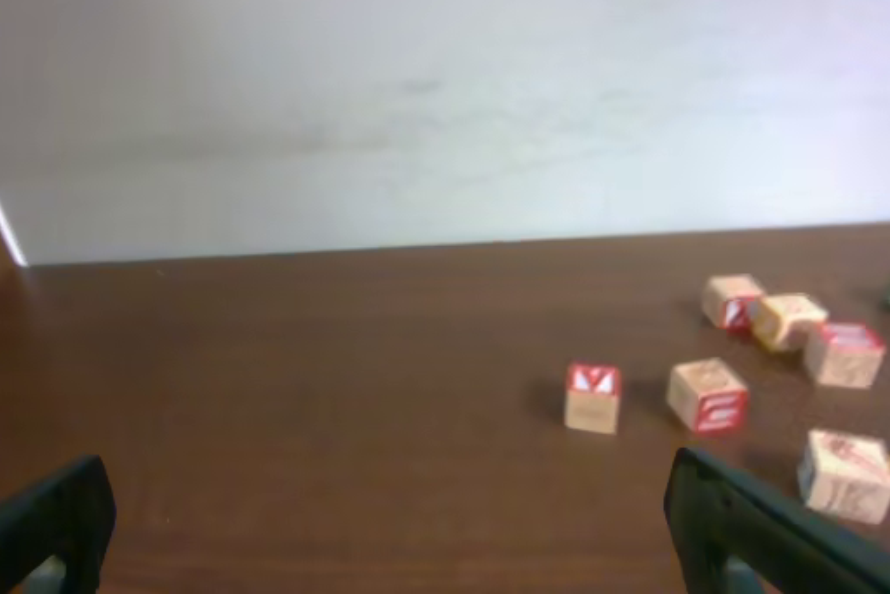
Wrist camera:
Question: Please estimate the fingertips' distance from the snail-printed cube at (847, 351).
Answer: About 0.389 metres.

